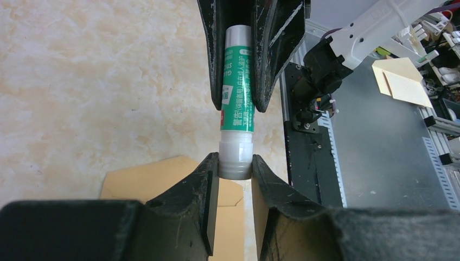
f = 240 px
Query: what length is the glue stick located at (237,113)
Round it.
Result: 8 cm.
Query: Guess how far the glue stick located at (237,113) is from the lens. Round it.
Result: 13 cm.
